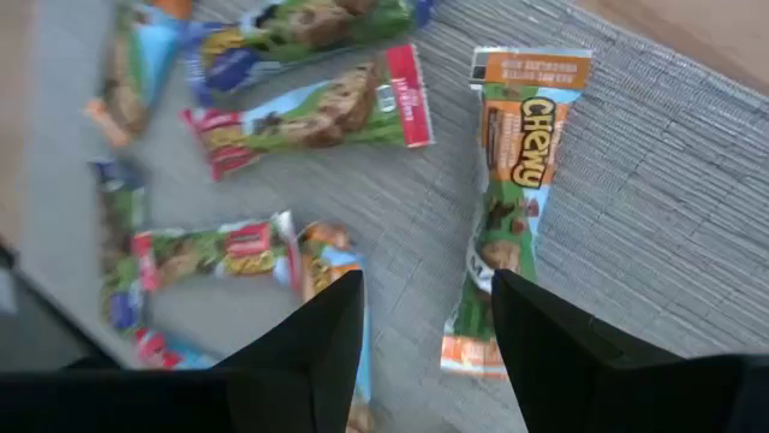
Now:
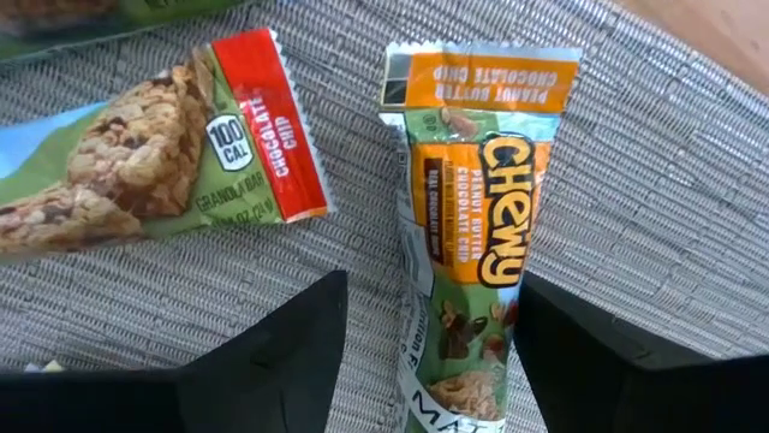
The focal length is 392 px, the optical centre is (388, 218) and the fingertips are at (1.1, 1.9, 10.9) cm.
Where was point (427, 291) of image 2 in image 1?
[484, 190]
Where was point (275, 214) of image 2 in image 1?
[402, 140]
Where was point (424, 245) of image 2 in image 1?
[485, 160]
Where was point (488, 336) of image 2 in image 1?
[515, 218]
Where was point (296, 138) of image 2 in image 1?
[418, 100]
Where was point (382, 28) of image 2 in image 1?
[473, 43]
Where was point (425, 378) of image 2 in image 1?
[478, 244]
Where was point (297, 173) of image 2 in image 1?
[417, 120]
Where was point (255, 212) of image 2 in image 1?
[393, 136]
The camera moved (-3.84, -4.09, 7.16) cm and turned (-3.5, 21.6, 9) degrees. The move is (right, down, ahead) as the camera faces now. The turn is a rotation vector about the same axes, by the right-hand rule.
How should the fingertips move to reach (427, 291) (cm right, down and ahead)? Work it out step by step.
Match in image 1: (484, 190)
Lens distortion: small
Corrected for the turn = (484, 190) rotated by (3.5, -21.6, -9) degrees = (327, 163)
Parallax in y = 163 − 291 = -128 px
Pixels from centre = 163 − 218 = -55 px
Depth = (focal length × move down − pixels from centre × move ahead) / parallax = (392 × (-4.09) − (-55) × 7.16) / (-128) = (-1603.28 − (-393.8)) / (-128) = -1209.48 / (-128) = 9.4 cm
Right of the camera = (x − centre x) × depth / focal length = (427 − 388) × 9.4 / 392 = 0.9 cm
Down from the camera = (y − centre y) × depth / focal length = (291 − 218) × 9.4 / 392 = 1.8 cm
From the fingertips = (right, down, depth) − fingertips = (0.9, 1.8, 9.4) − (1.1, 1.9, 10.9) = (-0.2, -0.1, -1.5) cm
Would the fingertips close on that exact spot? yes
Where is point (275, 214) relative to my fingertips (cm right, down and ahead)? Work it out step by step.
Match in image 1: (402, 140)
Lens distortion: small
Corrected for the turn = (402, 140) rotated by (3.5, -21.6, -9) degrees = (232, 119)
Parallax in y = 119 − 214 = -95 px
Pixels from centre = 119 − 218 = -99 px
Depth = (focal length × move down − pixels from centre × move ahead) / parallax = (392 × (-4.09) − (-99) × 7.16) / (-95) = (-1603.28 − (-708.84)) / (-95) = -894.44 / (-95) = 9.4 cm
Right of the camera = (x − centre x) × depth / focal length = (275 − 388) × 9.4 / 392 = -2.7 cm
Down from the camera = (y − centre y) × depth / focal length = (214 − 218) × 9.4 / 392 = -0.1 cm
From the fingertips = (right, down, depth) − fingertips = (-2.7, -0.1, 9.4) − (1.1, 1.9, 10.9) = (-3.8, -2.0, -1.5) cm
Would the fingertips close on that exact spot? no
